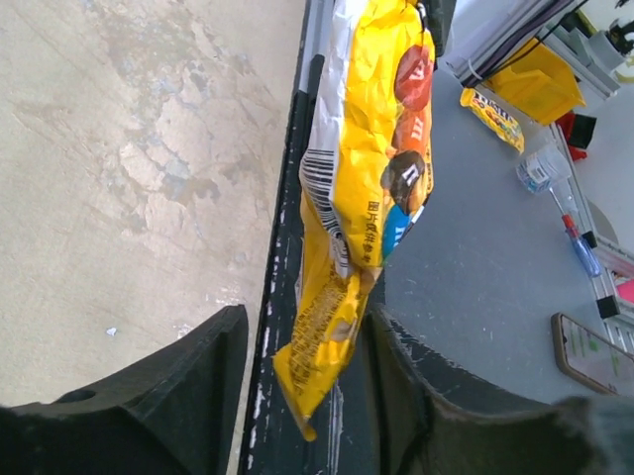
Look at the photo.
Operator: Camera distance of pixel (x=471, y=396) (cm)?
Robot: 6.9 cm.
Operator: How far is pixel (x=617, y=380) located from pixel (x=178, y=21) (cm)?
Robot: 66.0 cm.
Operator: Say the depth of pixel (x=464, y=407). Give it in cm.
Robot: 6.1 cm.
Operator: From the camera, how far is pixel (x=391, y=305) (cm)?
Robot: 39.4 cm.
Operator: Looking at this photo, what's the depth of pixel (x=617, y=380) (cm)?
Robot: 52.2 cm.
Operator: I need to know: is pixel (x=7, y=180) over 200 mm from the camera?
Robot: Yes.
